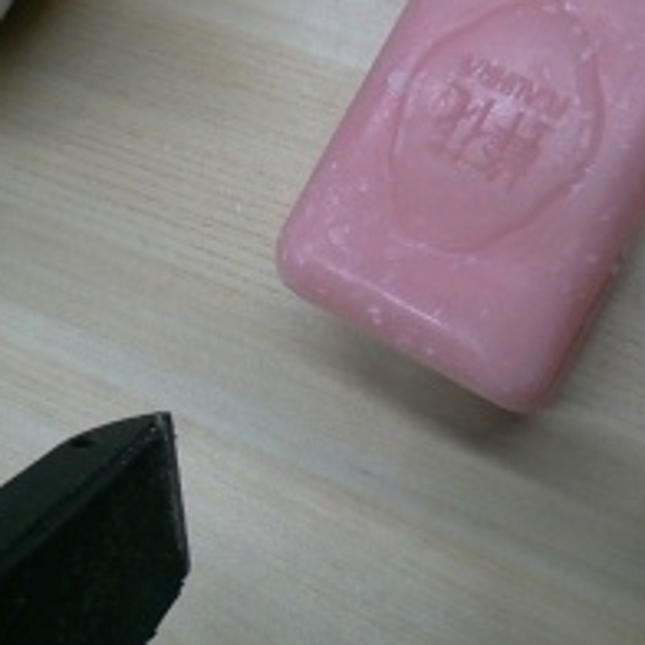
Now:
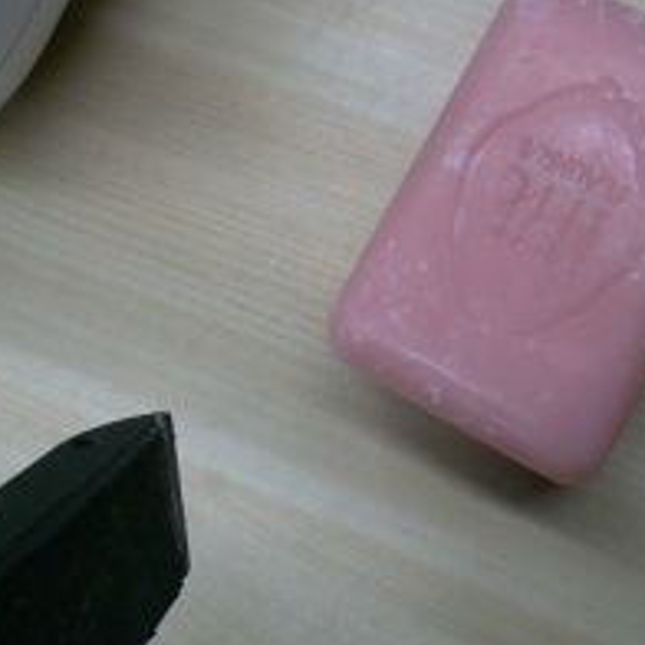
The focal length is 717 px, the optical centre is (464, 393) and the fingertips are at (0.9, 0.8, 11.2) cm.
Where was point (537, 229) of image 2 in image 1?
[476, 145]
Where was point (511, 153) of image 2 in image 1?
[451, 71]
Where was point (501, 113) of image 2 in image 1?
[443, 33]
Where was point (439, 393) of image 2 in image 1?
[379, 313]
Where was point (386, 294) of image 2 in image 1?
[328, 216]
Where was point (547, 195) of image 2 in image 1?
[487, 111]
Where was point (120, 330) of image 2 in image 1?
[93, 277]
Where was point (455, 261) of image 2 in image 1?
[395, 180]
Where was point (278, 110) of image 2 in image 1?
[246, 59]
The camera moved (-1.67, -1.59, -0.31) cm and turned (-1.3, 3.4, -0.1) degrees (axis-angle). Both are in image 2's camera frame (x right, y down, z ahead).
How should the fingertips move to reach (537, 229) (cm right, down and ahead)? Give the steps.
Match in image 1: (476, 145)
Lens distortion: small
Corrected for the turn = (476, 145) rotated by (1.3, -3.4, 0.1) degrees = (434, 126)
Parallax in x = 434 - 537 = -103 px
Pixels from centre = 434 - 464 = -30 px
Depth = (focal length * move right - pixels from centre * move ahead) / parallax = (717 * (-1.67) - (-30) * (-0.31)) / (-103) = (-1197.39 - 9.3) / (-103) = -1206.69 / (-103) = 11.7 cm
Right of the camera = (x - centre x) * depth / focal length = (537 - 464) * 11.7 / 717 = 1.2 cm
Down from the camera = (y - centre y) * depth / focal length = (229 - 393) * 11.7 / 717 = -2.7 cm
From the fingertips = (right, down, depth) - fingertips = (1.2, -2.7, 11.7) - (0.9, 0.8, 11.2) = (0.3, -3.5, 0.5) cm
Between the fingers? no
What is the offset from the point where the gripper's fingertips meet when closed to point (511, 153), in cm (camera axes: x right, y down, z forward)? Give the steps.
Match in image 1: (451, 71)
Lens distortion: small
Corrected for the turn = (451, 71) rotated by (1.3, -3.4, 0.1) degrees = (409, 50)
Parallax in y = 50 - 153 = -103 px
Pixels from centre = 50 - 393 = -343 px
Depth = (focal length * move down - pixels from centre * move ahead) / parallax = (717 * (-1.59) - (-343) * (-0.31)) / (-103) = (-1140.03 - 106.33) / (-103) = -1246.36 / (-103) = 12.1 cm
Right of the camera = (x - centre x) * depth / focal length = (511 - 464) * 12.1 / 717 = 0.8 cm
Down from the camera = (y - centre y) * depth / focal length = (153 - 393) * 12.1 / 717 = -4.1 cm
From the fingertips = (right, down, depth) - fingertips = (0.8, -4.1, 12.1) - (0.9, 0.8, 11.2) = (-0.1, -4.9, 0.9) cm
Between the fingers? no
